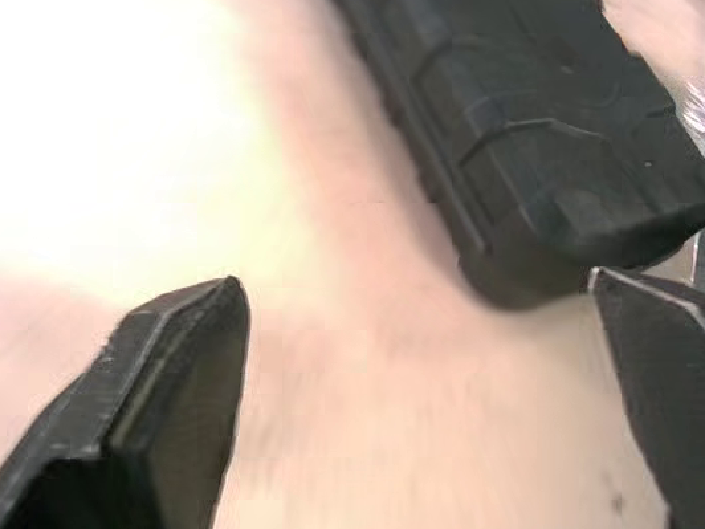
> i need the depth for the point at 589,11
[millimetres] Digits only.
273
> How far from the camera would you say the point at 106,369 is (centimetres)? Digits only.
6.3
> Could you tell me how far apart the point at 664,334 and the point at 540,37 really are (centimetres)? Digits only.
21.2
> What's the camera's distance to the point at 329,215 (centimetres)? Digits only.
22.3
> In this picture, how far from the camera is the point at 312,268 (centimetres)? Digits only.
20.8
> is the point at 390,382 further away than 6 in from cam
Yes.
